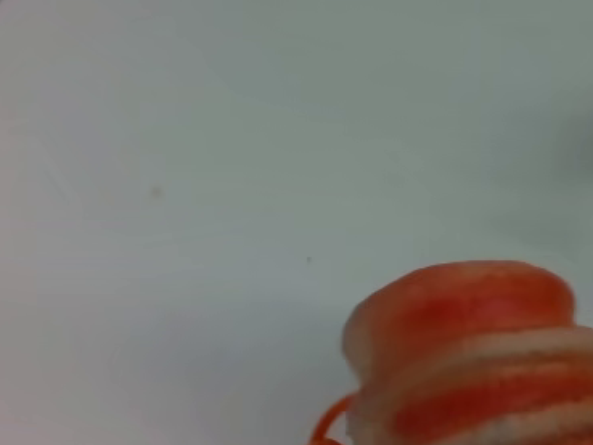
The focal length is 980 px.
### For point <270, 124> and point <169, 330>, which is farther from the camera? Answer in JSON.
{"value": "point <270, 124>"}

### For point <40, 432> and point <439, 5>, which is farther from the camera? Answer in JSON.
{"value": "point <439, 5>"}

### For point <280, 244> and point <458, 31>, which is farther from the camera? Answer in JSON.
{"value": "point <458, 31>"}

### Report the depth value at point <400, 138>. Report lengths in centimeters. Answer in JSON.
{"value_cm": 46.1}

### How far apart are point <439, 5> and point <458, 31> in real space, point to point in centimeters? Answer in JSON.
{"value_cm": 2.7}

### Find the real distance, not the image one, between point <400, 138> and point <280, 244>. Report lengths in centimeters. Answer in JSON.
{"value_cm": 8.8}

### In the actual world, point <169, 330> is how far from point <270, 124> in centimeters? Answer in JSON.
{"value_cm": 13.0}

